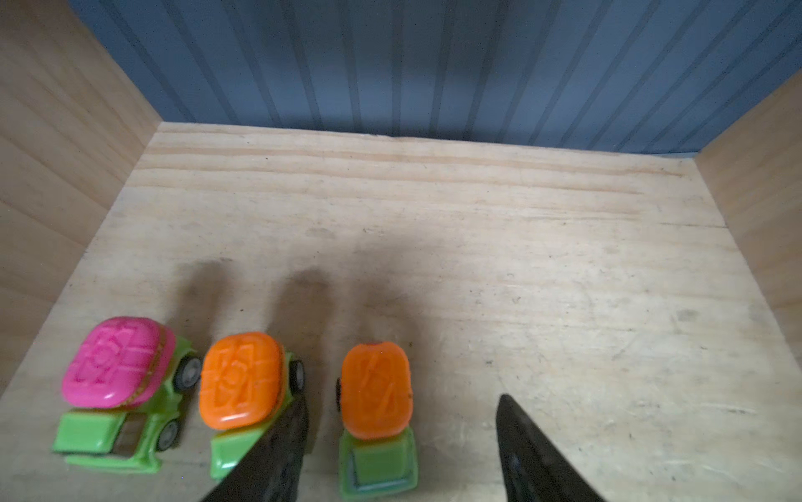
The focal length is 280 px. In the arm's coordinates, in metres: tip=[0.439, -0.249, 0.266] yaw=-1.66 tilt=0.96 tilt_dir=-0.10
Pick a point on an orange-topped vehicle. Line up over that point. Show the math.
Orange-topped vehicle: at (375, 391)
Where the gripper would land: (399, 414)
Error right in the picture ≈ -0.009 m
Error up in the picture ≈ 0.006 m
Picture right, in the arm's axes = (cos(yaw), sin(yaw)) = (cos(-1.66), sin(-1.66)) = (-0.089, -0.996)
Picture up, in the arm's axes = (-sin(yaw), cos(yaw)) = (0.996, -0.089)
Move = error right · picture right + error up · picture up = -0.009 · (-0.089, -0.996) + 0.006 · (0.996, -0.089) = (0.007, 0.008) m
Goal = tip + move = (0.439, -0.249) + (0.007, 0.008) = (0.446, -0.241) m
Length of the move = √(0.007² + 0.008²) = 0.011 m
Already lined up (within 0.02 m)? 0.011 < 0.02, so yes
